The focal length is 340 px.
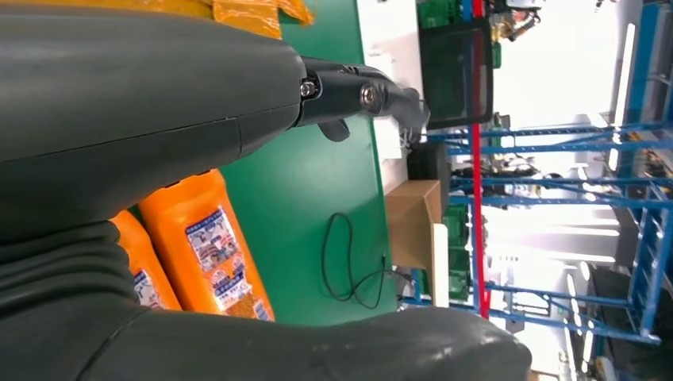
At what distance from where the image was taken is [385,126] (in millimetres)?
896
